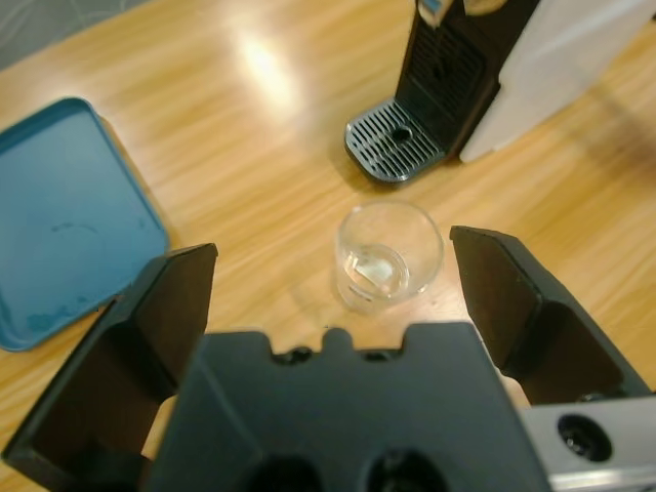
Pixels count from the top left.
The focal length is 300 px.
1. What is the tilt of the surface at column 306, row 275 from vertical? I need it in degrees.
~90 degrees
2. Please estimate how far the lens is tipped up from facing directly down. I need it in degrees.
~21 degrees
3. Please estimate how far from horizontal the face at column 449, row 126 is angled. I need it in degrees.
~90 degrees
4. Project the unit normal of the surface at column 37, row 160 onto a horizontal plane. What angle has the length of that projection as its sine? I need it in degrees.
~1 degree
